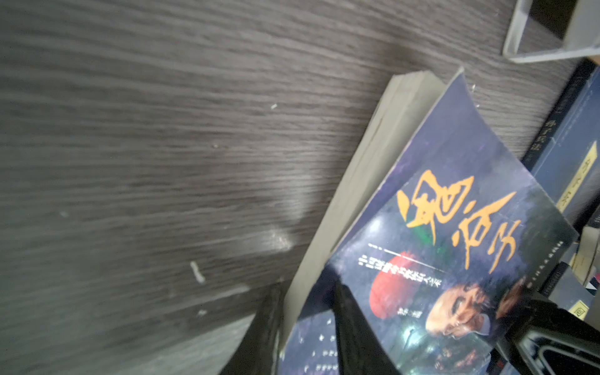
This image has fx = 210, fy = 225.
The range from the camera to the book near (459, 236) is eleven centimetres.
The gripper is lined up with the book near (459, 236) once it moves eight centimetres right and two centimetres up.
